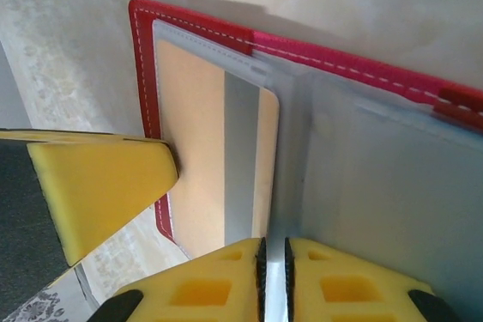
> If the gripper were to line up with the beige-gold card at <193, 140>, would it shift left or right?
left
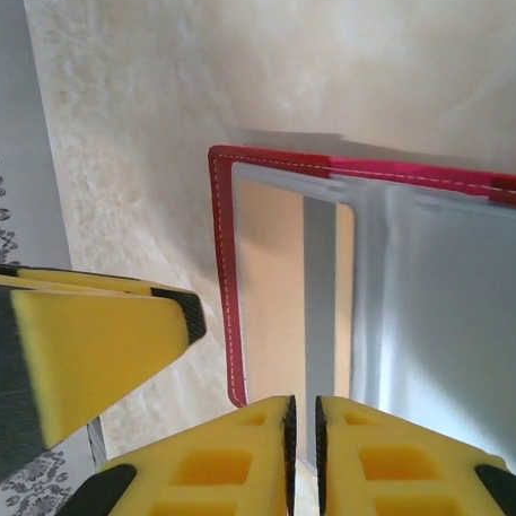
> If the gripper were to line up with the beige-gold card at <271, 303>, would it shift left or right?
left
